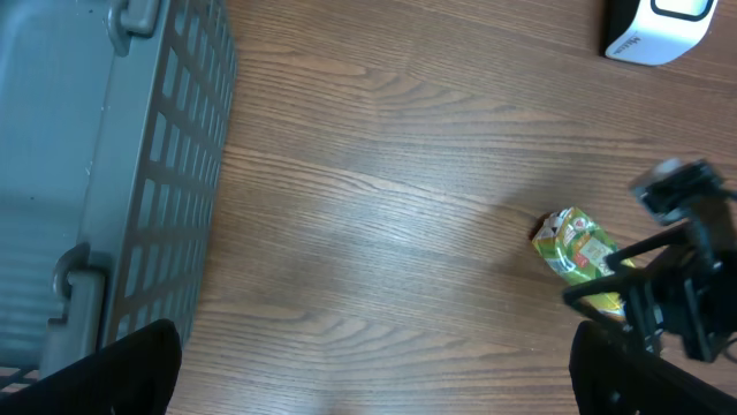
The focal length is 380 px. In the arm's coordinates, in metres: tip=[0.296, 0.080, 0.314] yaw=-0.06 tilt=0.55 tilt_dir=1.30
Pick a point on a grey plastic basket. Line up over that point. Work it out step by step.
Grey plastic basket: at (111, 165)
Spot straight below the gripper: (331, 261)
Error right in the image ≈ -0.109 m
Error up in the image ≈ 0.058 m
Image right, in the arm's axes = (cos(yaw), sin(yaw)) = (cos(-0.06), sin(-0.06)) = (0.998, -0.060)
Image up, in the arm's axes = (-sin(yaw), cos(yaw)) = (0.060, 0.998)
Move = error right * image right + error up * image up = -0.109 * (0.998, -0.060) + 0.058 * (0.060, 0.998) = (-0.105, 0.064) m
New position = tip + move = (0.296, 0.080) + (-0.105, 0.064) = (0.191, 0.144) m
Length of the move = sqrt((-0.105)^2 + 0.064^2) = 0.123 m
Lined up to begin with (within 0.02 m)? 0.123 >= 0.02, so no
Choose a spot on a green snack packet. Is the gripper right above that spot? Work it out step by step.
Green snack packet: at (571, 242)
Spot straight below the gripper: (331, 261)
Error right in the image ≈ 0.257 m
Error up in the image ≈ 0.023 m
Image right, in the arm's axes = (cos(yaw), sin(yaw)) = (cos(-0.06), sin(-0.06)) = (0.998, -0.060)
Image up, in the arm's axes = (-sin(yaw), cos(yaw)) = (0.060, 0.998)
Move = error right * image right + error up * image up = 0.257 * (0.998, -0.060) + 0.023 * (0.060, 0.998) = (0.258, 0.008) m
New position = tip + move = (0.296, 0.080) + (0.258, 0.008) = (0.554, 0.088) m
Length of the move = sqrt(0.258^2 + 0.008^2) = 0.258 m
Lined up (within 0.02 m)? 0.258 >= 0.02, so no
